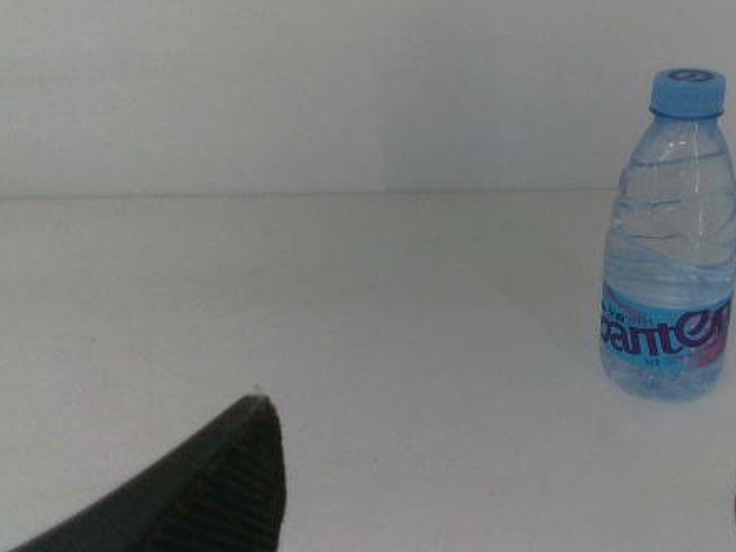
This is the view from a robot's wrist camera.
The lateral correction needed for the blue cap is to the right.
The lateral correction needed for the bottle is to the right.
For the fingers to point right at the blue cap, the wrist-cam view says move up.
